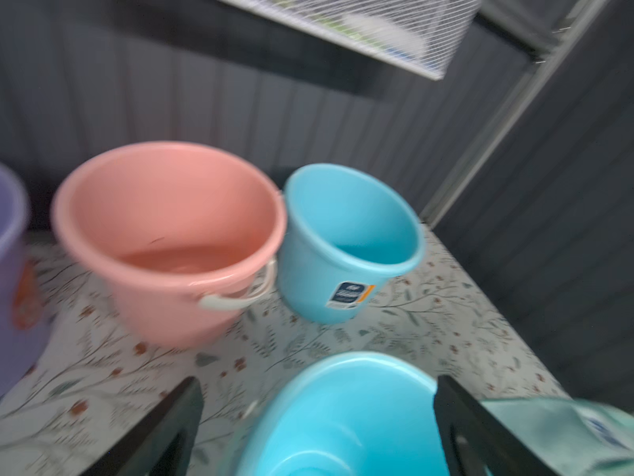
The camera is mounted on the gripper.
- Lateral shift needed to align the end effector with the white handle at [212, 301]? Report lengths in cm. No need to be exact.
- Left 9 cm
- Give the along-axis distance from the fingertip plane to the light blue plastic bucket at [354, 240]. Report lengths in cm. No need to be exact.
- 38 cm
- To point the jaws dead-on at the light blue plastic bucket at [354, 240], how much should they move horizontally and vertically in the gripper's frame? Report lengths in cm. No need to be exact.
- Right 7 cm / down 14 cm
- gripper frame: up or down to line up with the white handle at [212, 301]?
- Down
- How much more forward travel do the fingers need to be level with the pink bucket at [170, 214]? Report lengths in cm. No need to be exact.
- 29 cm
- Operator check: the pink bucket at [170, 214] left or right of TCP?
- Left
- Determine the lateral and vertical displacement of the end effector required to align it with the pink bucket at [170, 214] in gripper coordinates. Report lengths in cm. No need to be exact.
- Left 21 cm / down 5 cm
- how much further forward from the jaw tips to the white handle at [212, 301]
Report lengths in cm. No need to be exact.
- 13 cm
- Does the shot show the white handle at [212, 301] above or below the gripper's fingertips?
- Above
